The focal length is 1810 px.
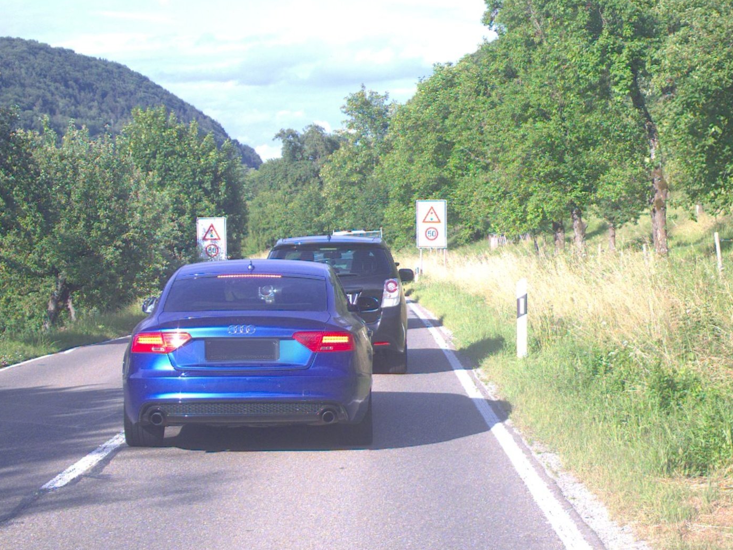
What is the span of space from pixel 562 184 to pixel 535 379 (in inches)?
1219

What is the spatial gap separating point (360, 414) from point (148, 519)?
2.78 m

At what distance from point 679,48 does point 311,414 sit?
2405cm

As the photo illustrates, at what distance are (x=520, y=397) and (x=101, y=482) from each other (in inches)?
261

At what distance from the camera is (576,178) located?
49.3 metres

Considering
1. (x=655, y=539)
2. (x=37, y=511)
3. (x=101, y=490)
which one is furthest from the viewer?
(x=101, y=490)

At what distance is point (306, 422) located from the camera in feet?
40.7

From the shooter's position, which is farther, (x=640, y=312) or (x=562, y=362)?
(x=640, y=312)

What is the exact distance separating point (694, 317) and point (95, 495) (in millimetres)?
9877

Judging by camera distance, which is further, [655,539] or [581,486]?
[581,486]

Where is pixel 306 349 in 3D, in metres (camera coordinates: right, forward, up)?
(-0.41, 12.58, -0.51)

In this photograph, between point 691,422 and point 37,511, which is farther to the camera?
point 691,422

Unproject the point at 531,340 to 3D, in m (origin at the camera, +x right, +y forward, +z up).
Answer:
(2.16, 23.71, -0.85)

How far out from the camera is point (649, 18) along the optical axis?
34.5 meters

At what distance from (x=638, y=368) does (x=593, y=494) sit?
5.41 m

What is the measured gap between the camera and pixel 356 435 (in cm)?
1306

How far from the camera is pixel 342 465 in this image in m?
12.5

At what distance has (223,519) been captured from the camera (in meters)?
10.1

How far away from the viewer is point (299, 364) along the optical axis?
12570mm

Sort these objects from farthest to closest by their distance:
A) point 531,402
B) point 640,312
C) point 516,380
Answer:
1. point 640,312
2. point 516,380
3. point 531,402

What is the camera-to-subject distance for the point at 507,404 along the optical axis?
17.4 metres

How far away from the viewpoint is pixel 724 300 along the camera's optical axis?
22.9 m

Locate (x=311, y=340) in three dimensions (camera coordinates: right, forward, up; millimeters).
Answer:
(-382, 12598, -452)
